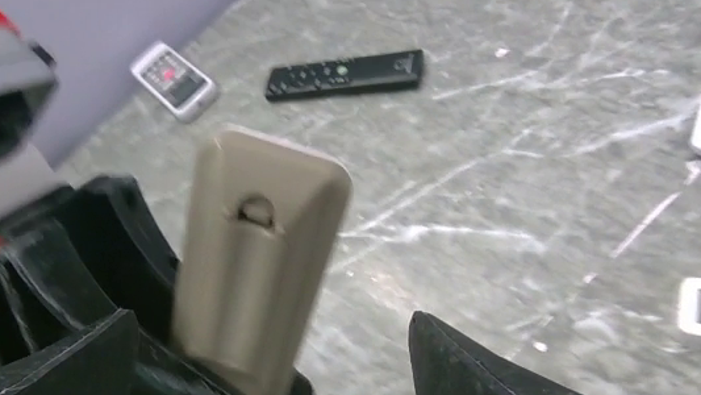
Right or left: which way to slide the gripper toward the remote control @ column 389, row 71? right
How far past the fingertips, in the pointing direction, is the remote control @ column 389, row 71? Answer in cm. 34.4 cm
